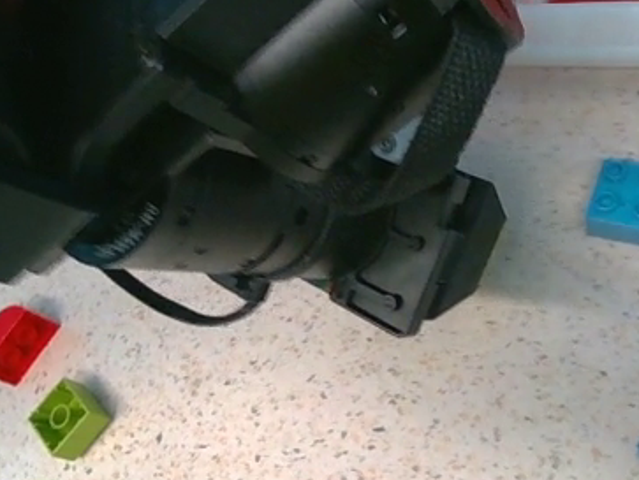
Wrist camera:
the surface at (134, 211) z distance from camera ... 165 mm
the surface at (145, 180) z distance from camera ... 162 mm
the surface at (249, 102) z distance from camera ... 151 mm
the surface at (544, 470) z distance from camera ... 291 mm
